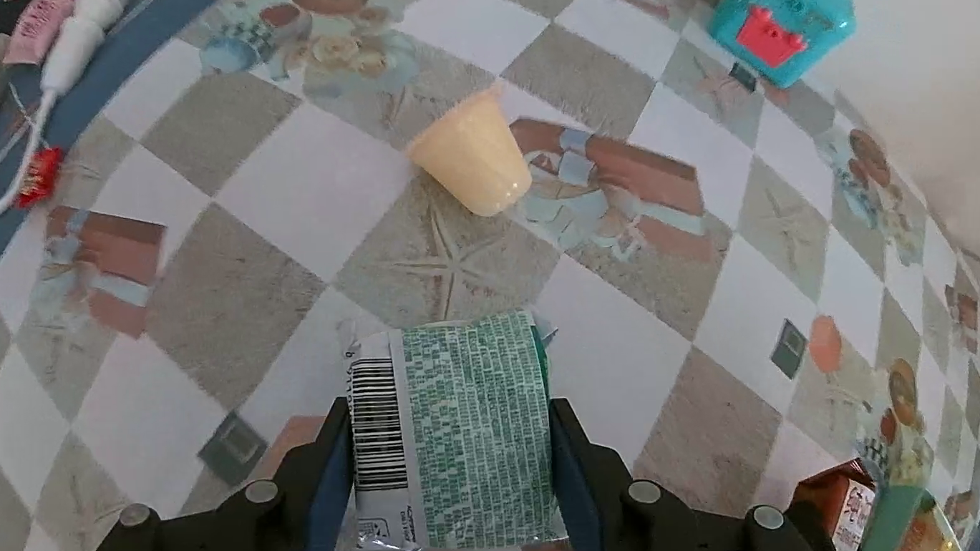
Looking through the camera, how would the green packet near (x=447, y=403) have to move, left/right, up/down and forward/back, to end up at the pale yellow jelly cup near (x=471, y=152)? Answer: 0.01 meters to the right, 0.07 meters up, 0.04 meters forward
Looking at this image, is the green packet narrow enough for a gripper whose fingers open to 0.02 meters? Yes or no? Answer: no
